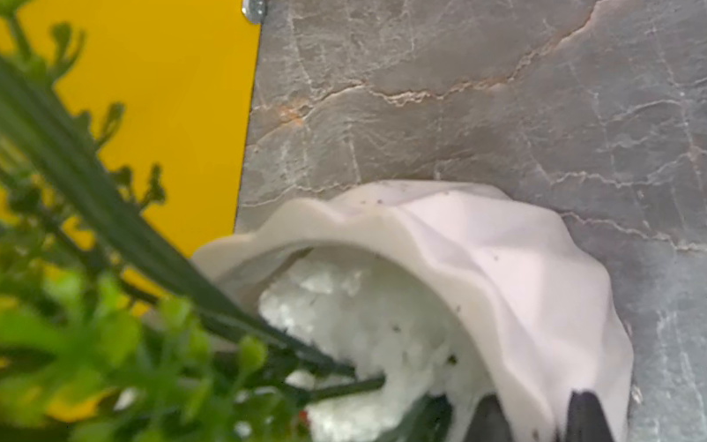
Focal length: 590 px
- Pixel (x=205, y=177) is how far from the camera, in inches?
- ~8.1 inches
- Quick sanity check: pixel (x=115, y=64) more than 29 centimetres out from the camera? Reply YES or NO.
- NO
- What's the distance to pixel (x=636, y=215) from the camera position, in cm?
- ~14.8 centimetres
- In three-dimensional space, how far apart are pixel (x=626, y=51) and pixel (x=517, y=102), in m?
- ~0.034 metres
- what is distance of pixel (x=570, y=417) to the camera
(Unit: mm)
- ~88 millimetres
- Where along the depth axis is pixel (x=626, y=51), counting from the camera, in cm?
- ~14.7 centimetres
